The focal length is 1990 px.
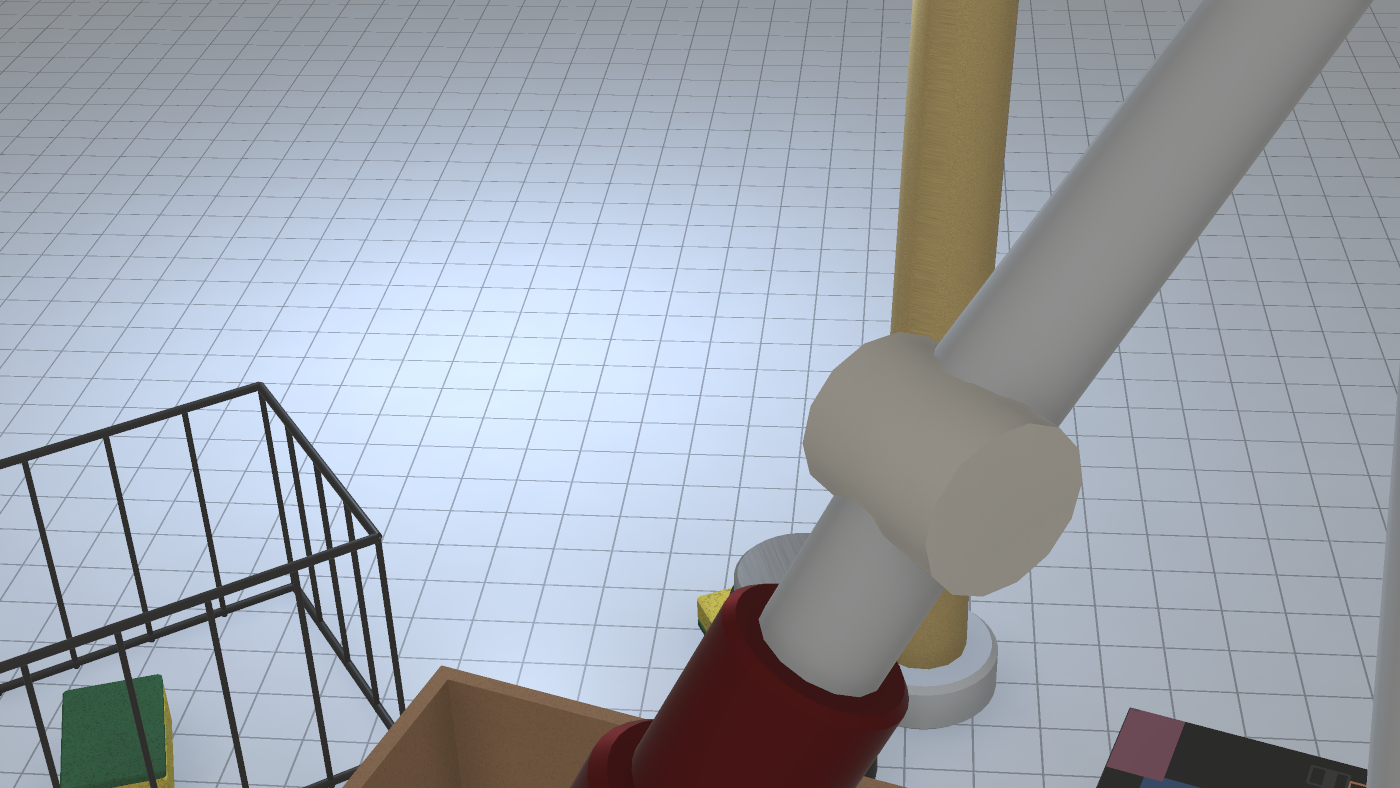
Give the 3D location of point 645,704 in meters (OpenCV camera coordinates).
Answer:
(-0.035, 0.198, 1.271)

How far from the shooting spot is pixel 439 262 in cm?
178.6

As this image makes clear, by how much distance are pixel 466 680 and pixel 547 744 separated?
2.26 inches

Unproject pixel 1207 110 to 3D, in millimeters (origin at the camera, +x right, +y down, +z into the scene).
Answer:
(141, -79, 555)

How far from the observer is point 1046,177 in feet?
6.21

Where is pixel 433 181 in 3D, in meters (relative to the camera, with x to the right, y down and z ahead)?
(-0.258, -0.206, 1.927)

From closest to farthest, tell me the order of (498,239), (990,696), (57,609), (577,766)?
(577,766)
(990,696)
(57,609)
(498,239)

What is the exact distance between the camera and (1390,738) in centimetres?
86.9

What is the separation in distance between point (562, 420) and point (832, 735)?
1015mm

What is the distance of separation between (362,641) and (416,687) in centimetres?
6.4

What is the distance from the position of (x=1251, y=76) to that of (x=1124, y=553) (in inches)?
34.11

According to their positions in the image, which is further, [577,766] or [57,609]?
[57,609]

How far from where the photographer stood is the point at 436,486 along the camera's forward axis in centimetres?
148.6

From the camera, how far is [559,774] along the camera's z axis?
1.12m

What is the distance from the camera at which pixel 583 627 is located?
1.34 m

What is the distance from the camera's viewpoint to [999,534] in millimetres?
531

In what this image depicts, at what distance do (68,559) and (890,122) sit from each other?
956 mm

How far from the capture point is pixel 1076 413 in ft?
5.07

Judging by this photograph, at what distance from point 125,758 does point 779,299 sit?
2.393 feet

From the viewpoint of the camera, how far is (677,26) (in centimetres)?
224.7

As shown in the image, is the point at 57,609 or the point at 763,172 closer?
the point at 57,609

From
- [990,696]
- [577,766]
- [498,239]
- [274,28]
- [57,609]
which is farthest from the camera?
[274,28]

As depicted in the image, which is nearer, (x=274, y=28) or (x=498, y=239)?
(x=498, y=239)
